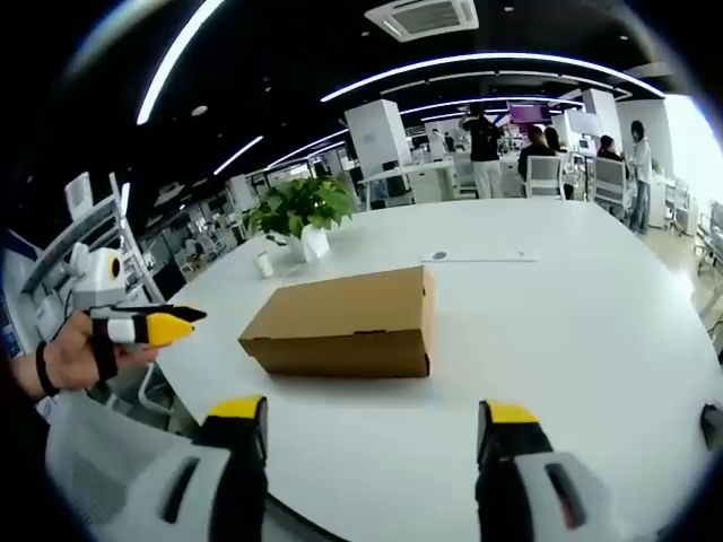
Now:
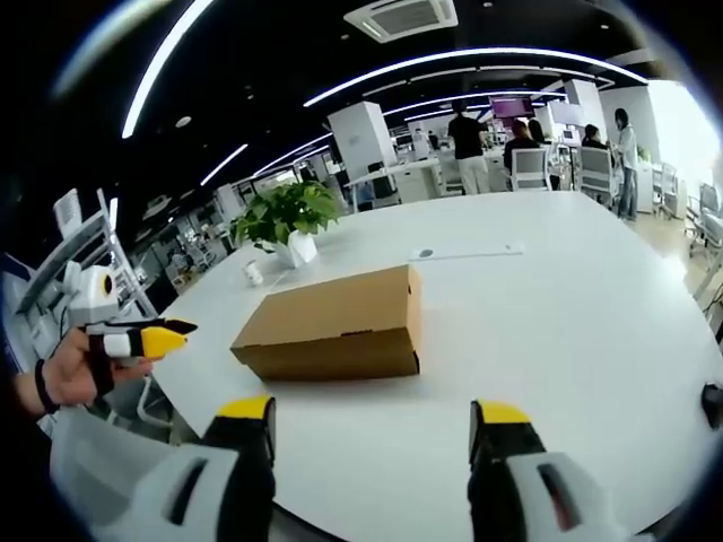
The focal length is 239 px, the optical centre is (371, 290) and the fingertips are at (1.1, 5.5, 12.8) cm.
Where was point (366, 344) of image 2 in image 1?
[378, 344]
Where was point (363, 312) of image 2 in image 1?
[376, 311]
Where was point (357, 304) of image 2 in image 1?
[371, 302]
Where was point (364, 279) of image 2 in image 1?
[377, 278]
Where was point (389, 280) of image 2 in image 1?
[403, 281]
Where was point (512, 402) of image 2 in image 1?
[520, 403]
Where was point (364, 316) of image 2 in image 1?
[377, 316]
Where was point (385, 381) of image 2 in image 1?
[395, 381]
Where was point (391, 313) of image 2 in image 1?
[405, 314]
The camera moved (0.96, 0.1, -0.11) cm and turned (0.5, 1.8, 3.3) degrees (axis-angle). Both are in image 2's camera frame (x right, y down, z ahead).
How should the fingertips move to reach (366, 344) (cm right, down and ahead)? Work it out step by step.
Same point in image 1: (378, 344)
Lens distortion: small
With the camera's turn undone = (378, 344) rotated by (-0.5, -1.8, -3.3) degrees = (374, 346)
Parallax in x = 374 - 366 = 8 px, too small to triangulate
Depth ≈ 28.4 cm
Right of the camera ≈ -0.6 cm
Down from the camera ≈ 6.6 cm
Offset = (right, down, depth) - fingertips = (-0.6, 6.6, 28.4) - (1.1, 5.5, 12.8) = (-1.7, 1.1, 15.6) cm
If I closed now, would that point be between the fingertips? no
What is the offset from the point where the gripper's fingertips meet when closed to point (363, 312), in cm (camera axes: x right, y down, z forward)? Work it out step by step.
Same point in image 1: (376, 311)
Lens distortion: small
With the camera's turn undone = (376, 311) rotated by (-0.5, -1.8, -3.3) degrees = (370, 313)
Parallax in x = 370 - 363 = 7 px, too small to triangulate
Depth ≈ 30.9 cm
Right of the camera = (x - centre x) × depth / focal length = (363 - 371) × 30.9 / 239 = -1.0 cm
Down from the camera = (y - centre y) × depth / focal length = (312 - 290) × 30.9 / 239 = 2.8 cm
Offset = (right, down, depth) - fingertips = (-1.0, 2.8, 30.9) - (1.1, 5.5, 12.8) = (-2.1, -2.7, 18.1) cm
If I closed now, would that point be between the fingertips? no
